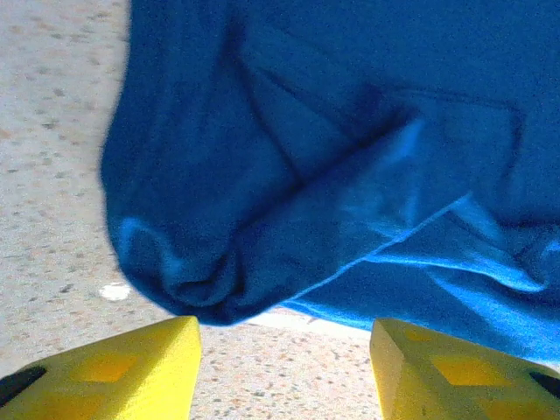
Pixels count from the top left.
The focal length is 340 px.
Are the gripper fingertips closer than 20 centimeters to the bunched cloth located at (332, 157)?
Yes

